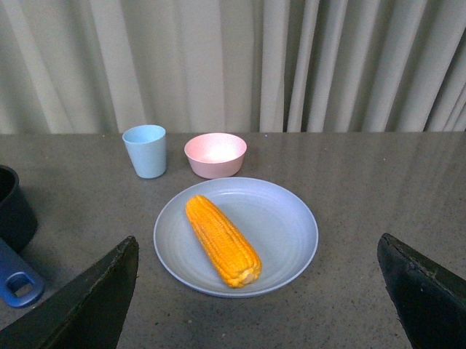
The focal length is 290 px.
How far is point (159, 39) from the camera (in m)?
0.62
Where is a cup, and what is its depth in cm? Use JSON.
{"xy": [144, 150], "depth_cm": 51.2}
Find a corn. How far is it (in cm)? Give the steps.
Pixel: (222, 238)
Endpoints: (205, 251), (237, 229)
Size in pixels = sqrt((237 - 205)^2 + (251 - 229)^2) = 39 px
True size: about 4.8 cm
Depth = focal length * true size / size in pixels = 290 * 4.8 / 39 = 35.7 cm
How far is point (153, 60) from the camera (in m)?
0.65
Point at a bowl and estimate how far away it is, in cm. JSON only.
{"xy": [215, 153], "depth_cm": 61.3}
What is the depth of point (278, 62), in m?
0.61
